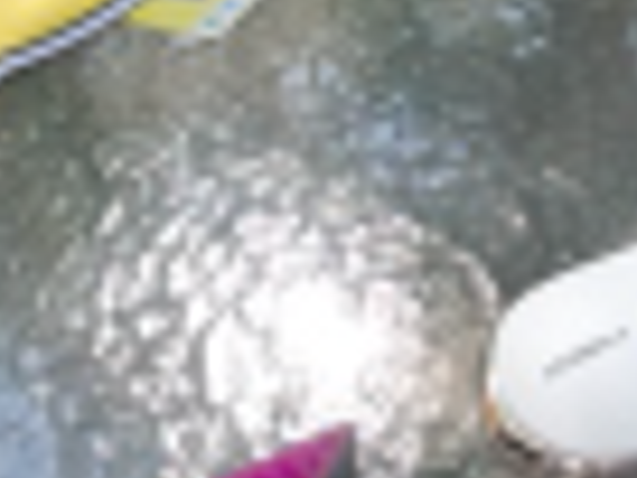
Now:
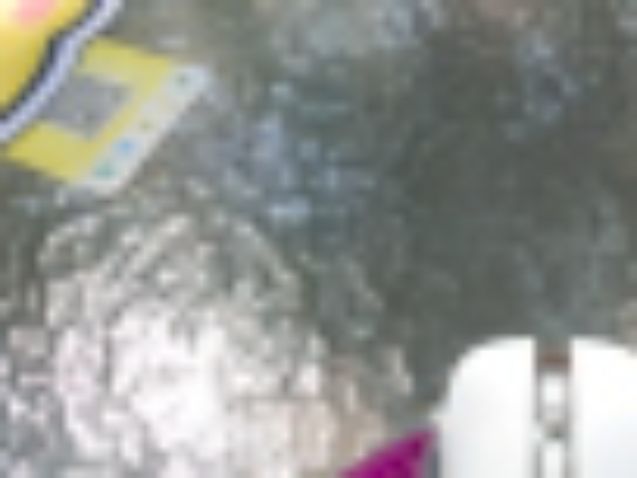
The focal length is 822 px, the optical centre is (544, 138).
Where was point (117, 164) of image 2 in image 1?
[223, 15]
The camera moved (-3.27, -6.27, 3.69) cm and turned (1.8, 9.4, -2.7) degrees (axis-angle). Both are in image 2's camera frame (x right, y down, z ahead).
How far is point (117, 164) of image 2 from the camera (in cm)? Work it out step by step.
Match in image 1: (223, 15)
Lens distortion: too large to triangulate
Estimated depth ≈ 28.7 cm
